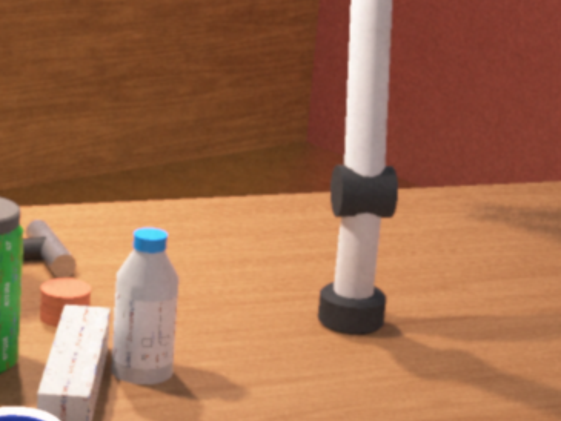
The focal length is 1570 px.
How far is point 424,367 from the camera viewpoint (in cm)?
150.7

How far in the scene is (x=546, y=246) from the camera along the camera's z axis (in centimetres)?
187.4

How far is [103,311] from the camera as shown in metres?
1.471

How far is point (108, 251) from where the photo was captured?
5.704ft

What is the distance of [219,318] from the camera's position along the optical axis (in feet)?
5.187

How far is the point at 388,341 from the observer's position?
1.560 meters

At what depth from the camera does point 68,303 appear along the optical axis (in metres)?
1.520
